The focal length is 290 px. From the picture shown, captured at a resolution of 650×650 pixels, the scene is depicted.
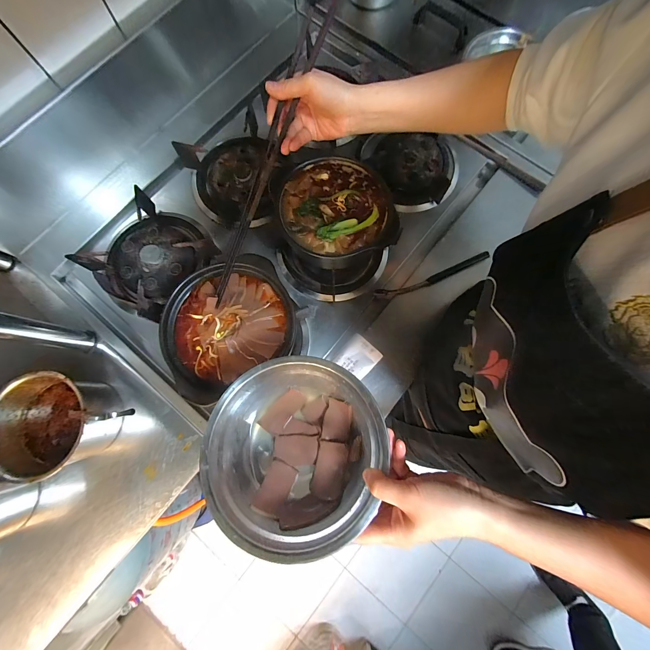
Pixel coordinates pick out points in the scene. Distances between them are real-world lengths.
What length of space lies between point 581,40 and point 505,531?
44.0cm

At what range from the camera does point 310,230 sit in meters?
0.442

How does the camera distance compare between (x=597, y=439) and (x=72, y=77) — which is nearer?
(x=597, y=439)

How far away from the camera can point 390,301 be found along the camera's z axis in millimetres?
558

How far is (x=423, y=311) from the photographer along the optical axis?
0.564m

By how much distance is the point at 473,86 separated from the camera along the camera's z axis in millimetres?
358

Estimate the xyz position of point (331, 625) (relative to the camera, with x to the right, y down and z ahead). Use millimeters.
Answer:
(25, 1131, 1088)

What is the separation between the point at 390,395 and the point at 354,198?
339mm

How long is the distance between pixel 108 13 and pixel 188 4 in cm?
15.3

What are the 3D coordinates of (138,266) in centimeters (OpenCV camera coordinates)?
(-35.2, -11.1, 54.5)

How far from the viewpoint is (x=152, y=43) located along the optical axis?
1.929 ft

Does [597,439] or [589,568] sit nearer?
[597,439]

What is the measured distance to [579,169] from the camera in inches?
10.08

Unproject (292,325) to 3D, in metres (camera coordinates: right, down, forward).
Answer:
(-0.050, 0.000, 0.448)

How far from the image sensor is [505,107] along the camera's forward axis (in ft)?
1.191

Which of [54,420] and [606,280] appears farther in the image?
[54,420]

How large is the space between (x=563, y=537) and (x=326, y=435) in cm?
22.9

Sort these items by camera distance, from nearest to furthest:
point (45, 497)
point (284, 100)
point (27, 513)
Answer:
1. point (284, 100)
2. point (27, 513)
3. point (45, 497)

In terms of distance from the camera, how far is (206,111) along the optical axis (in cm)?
66.7

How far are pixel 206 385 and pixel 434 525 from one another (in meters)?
0.326

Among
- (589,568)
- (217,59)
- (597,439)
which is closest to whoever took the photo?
(597,439)

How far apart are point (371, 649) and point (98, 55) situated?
5.979ft

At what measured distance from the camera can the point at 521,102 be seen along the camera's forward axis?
1.068 ft
